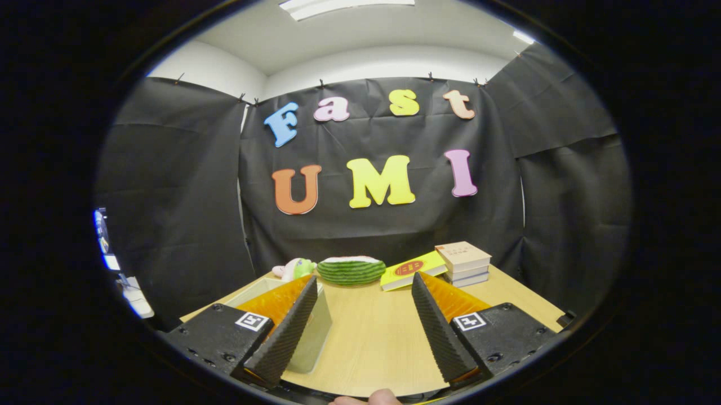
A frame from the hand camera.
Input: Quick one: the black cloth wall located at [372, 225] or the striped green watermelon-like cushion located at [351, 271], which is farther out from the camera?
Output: Comparing the black cloth wall located at [372, 225] and the striped green watermelon-like cushion located at [351, 271], the more distant object is the black cloth wall.
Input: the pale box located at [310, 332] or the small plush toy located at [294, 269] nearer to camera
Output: For the pale box located at [310, 332] versus the small plush toy located at [294, 269], closer to the camera is the pale box.
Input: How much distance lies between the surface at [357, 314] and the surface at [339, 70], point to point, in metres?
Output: Between the surface at [357, 314] and the surface at [339, 70], the distance is 1.678 m.
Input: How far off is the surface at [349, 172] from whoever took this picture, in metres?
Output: Seen from the camera, the surface at [349, 172] lies at a depth of 0.974 m.
